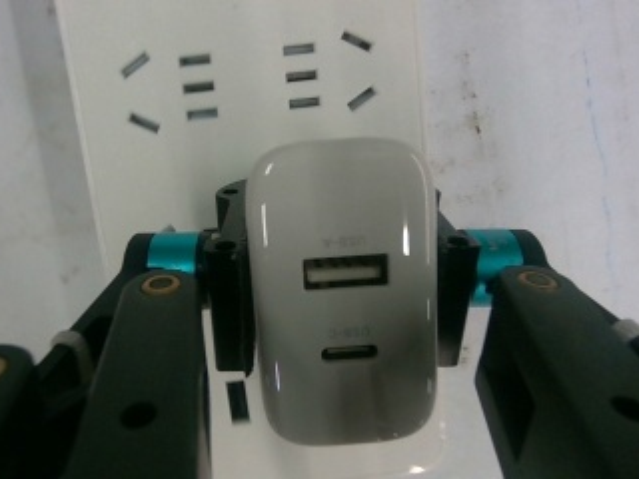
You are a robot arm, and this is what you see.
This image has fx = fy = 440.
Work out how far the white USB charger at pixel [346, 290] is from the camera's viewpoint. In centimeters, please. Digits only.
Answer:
7.7
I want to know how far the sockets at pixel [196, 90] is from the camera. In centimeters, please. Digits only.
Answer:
10.4
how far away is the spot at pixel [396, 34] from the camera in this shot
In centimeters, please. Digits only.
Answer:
10.7
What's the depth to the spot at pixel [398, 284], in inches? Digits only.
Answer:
3.1
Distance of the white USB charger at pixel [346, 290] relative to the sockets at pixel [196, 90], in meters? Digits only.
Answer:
0.063
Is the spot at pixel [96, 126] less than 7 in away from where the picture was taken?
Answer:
Yes
